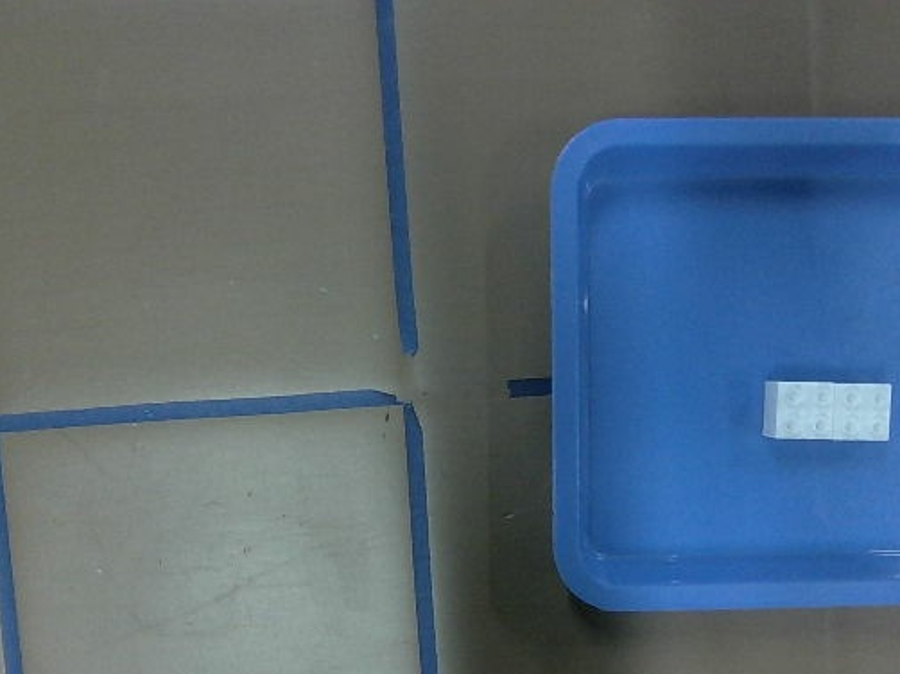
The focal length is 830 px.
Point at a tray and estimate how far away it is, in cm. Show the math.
Position in the image: (737, 253)
Edge pixels: (791, 119), (791, 604)
Size in the image = 604 − 119 = 485 px
Real size ≈ 26.4 cm
Depth = focal length × real size / size in the image = 830 × 26.4 / 485 = 45.2 cm
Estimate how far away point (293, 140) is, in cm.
46.8
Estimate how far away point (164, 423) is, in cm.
47.7
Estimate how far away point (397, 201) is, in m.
0.472
